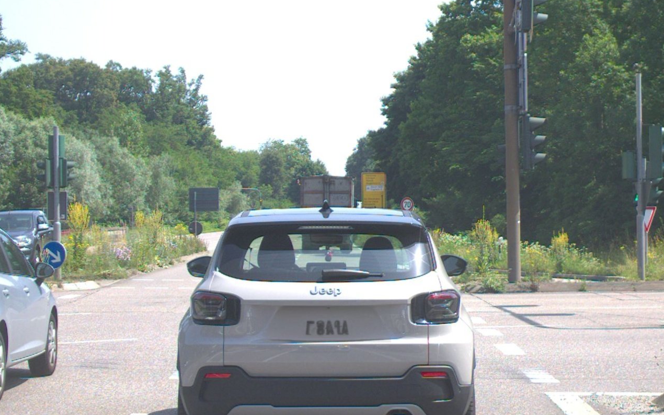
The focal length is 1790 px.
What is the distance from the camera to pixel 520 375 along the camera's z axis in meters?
16.7

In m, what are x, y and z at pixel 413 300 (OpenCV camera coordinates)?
(0.45, 0.51, 9.86)

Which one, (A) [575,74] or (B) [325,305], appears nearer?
(B) [325,305]

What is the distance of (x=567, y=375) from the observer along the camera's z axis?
54.4 feet

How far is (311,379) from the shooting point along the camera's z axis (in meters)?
9.82

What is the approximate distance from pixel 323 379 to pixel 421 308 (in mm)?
661

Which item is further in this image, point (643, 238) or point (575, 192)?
point (575, 192)

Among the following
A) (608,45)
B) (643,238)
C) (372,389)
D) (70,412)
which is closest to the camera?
(372,389)

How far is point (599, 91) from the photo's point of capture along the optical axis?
6382cm

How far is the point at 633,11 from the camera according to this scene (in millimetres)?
65511

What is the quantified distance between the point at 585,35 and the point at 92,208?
94.3 ft

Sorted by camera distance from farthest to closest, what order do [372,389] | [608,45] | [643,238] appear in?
1. [608,45]
2. [643,238]
3. [372,389]

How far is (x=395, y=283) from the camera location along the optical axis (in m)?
9.96

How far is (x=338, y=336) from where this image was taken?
9.89 meters

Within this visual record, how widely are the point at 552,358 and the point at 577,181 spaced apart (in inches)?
1888

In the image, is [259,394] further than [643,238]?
No

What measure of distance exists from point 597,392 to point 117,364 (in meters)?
5.17

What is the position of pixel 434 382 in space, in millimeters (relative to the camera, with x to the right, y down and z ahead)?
(556, 947, 9724)

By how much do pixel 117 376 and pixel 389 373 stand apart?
719 cm

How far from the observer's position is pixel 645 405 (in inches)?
546

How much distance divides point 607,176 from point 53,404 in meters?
53.1

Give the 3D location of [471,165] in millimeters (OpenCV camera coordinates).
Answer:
(5793, -1714, 74263)

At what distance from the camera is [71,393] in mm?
15142
